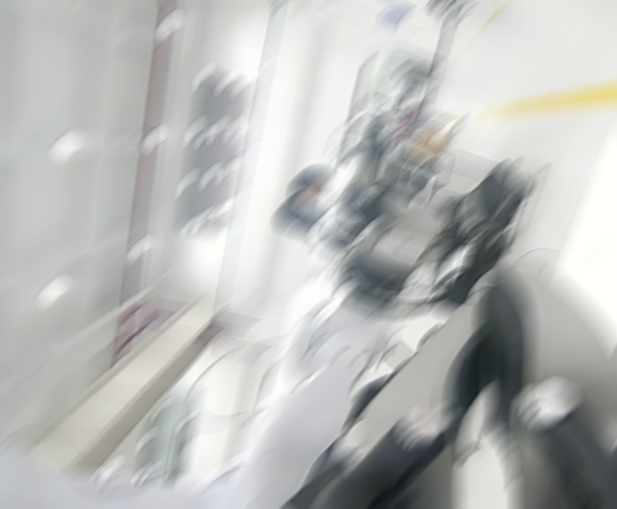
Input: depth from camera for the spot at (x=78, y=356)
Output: 7.30 m
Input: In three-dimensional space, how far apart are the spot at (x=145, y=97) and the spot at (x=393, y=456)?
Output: 7.65 m
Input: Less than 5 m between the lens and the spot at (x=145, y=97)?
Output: no
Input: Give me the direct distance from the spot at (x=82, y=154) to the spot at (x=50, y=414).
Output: 3.16 m
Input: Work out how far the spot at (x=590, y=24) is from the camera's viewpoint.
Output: 2.41 m
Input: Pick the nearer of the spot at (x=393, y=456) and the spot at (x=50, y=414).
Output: the spot at (x=393, y=456)
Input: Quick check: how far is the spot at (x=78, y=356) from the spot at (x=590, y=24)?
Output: 7.00 m
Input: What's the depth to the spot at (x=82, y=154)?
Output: 6.54 m
